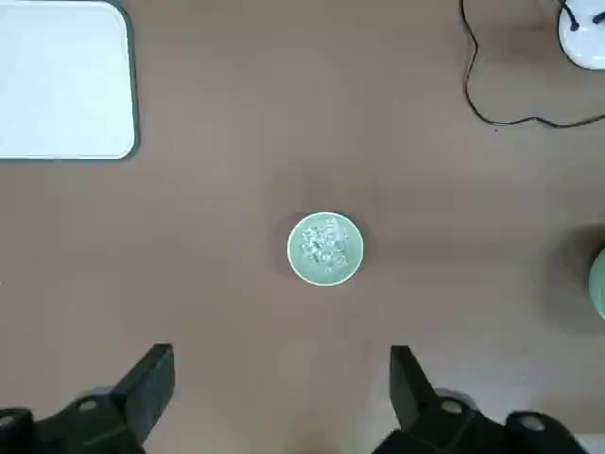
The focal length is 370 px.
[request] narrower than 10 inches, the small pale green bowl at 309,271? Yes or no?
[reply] Yes.
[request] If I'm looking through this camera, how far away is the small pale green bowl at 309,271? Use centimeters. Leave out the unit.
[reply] 60.9
